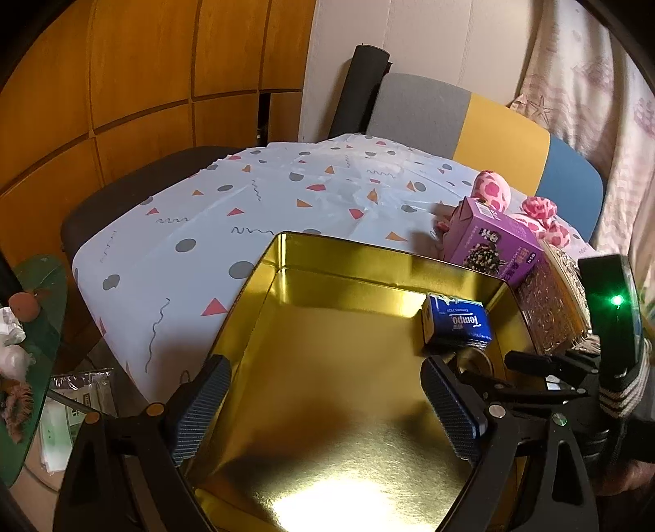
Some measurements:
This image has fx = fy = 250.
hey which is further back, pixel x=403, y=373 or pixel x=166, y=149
pixel x=166, y=149
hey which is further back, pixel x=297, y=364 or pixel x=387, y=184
pixel x=387, y=184
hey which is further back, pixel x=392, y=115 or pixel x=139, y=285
pixel x=392, y=115
